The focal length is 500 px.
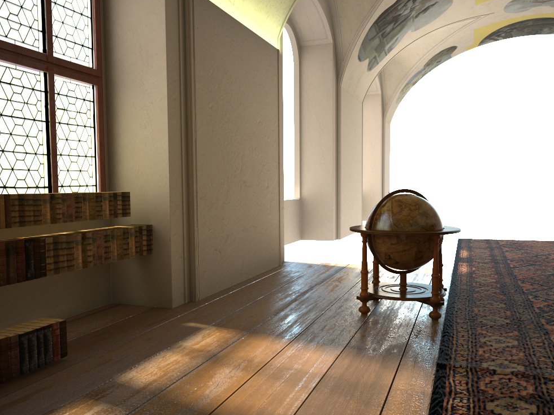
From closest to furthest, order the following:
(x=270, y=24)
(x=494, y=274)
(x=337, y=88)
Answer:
(x=494, y=274) < (x=270, y=24) < (x=337, y=88)

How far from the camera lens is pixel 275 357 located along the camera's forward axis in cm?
432

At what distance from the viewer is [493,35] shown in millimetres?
19928

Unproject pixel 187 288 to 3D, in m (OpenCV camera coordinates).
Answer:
(-1.15, 1.05, 6.48)

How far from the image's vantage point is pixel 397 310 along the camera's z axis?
5.93 meters

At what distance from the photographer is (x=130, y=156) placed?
20.5 ft

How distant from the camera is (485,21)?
59.2ft

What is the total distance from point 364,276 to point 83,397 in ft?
10.7

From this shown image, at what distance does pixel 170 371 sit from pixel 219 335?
3.33ft

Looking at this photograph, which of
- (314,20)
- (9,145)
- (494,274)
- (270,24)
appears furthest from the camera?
(314,20)

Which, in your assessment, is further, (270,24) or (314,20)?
(314,20)

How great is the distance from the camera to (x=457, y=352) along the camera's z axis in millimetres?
4341

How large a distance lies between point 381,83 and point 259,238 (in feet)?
46.2

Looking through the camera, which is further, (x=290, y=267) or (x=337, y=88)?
(x=337, y=88)

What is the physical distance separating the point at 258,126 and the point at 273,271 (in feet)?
8.22

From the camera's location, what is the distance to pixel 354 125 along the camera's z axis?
15.5 meters

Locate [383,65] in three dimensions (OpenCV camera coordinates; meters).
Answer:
(3.50, -4.66, 16.58)

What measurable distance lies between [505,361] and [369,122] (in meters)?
17.5

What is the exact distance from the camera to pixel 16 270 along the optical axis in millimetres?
4321

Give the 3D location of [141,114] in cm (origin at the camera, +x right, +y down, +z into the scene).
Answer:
(-165, -113, 617)

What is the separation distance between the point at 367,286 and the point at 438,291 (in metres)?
0.78

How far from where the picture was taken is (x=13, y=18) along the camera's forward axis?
5.06 metres

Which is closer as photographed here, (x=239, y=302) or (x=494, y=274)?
(x=239, y=302)
